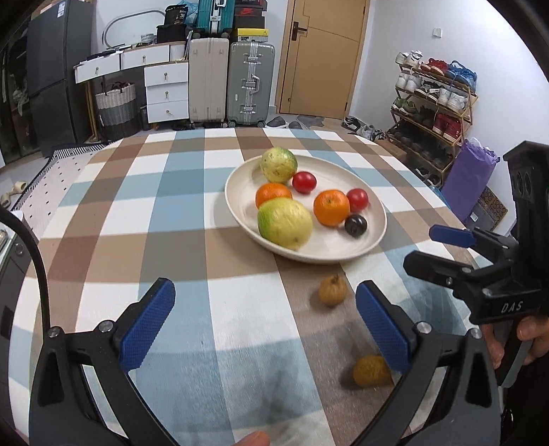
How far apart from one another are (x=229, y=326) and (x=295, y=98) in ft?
7.79

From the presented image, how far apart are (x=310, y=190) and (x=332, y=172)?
2.63 inches

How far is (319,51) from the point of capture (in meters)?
1.70

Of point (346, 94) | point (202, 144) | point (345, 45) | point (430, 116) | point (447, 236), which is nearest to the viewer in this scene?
point (447, 236)

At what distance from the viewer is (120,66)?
3.136 ft

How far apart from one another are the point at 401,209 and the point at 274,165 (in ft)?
0.71

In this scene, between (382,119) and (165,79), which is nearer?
(165,79)

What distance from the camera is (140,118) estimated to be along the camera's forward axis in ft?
4.67

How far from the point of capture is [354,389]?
0.12 meters

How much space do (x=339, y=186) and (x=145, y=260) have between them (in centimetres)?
27.4

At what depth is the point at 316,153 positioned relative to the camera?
403mm

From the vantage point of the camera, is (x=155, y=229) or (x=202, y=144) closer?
(x=155, y=229)

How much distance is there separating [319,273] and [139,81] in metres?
1.99

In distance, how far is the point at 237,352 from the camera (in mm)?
139

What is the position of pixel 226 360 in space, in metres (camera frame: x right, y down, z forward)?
(-0.034, 0.101, 0.133)

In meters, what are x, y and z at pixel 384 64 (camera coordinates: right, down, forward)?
(1.157, -1.602, 1.570)

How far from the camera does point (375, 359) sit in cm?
12.2

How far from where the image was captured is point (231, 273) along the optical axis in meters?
0.19

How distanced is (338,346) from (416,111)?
5.990 feet

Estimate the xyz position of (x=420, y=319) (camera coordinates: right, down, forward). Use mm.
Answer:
(152, 100, 171)

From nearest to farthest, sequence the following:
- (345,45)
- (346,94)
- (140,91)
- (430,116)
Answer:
1. (430,116)
2. (140,91)
3. (345,45)
4. (346,94)

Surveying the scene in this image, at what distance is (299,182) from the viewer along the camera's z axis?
274 millimetres

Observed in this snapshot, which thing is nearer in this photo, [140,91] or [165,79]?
[165,79]
